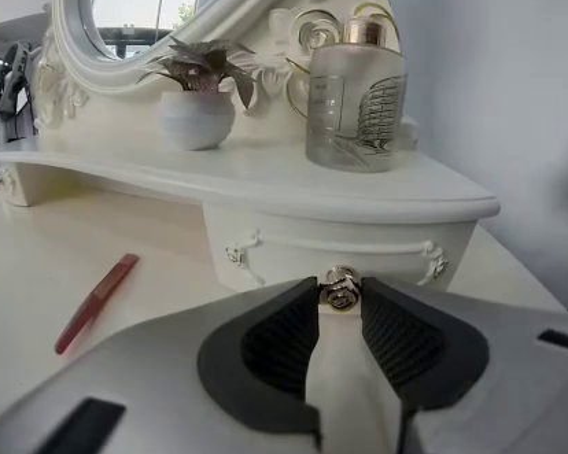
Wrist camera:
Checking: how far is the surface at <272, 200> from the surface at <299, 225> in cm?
1.8
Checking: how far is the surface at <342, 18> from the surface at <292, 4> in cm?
5.2
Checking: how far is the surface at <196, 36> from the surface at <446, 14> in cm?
47.8
